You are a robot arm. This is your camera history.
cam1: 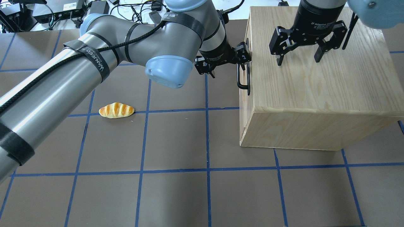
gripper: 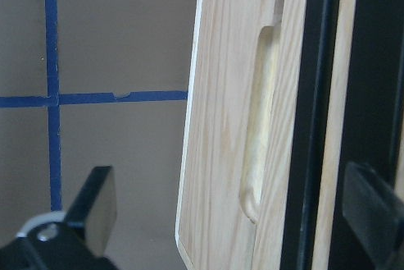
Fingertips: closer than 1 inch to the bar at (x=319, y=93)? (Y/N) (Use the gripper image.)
N
